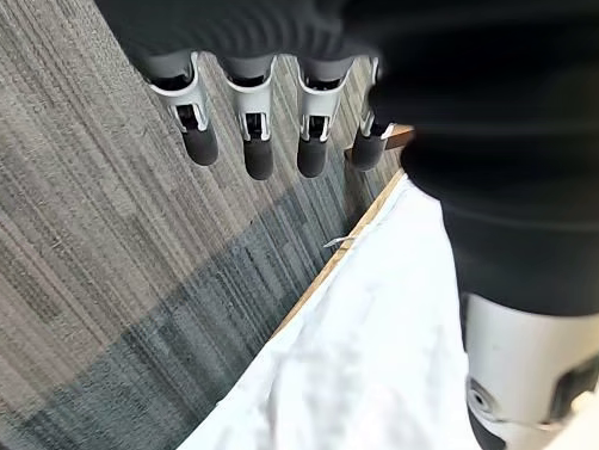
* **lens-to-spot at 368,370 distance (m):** 0.325
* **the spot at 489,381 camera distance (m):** 0.073
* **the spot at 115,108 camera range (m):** 0.616
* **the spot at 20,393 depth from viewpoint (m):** 0.481
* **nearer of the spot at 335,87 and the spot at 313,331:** spot at 335,87
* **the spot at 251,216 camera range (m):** 0.795
